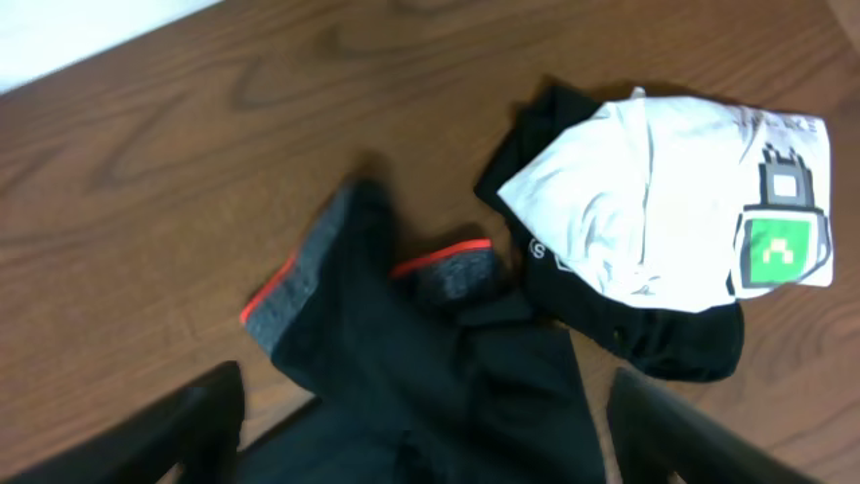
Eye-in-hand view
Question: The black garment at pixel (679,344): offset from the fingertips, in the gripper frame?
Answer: Right: 193 mm, down: 140 mm, forward: 199 mm

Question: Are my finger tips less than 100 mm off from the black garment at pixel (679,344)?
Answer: Nope

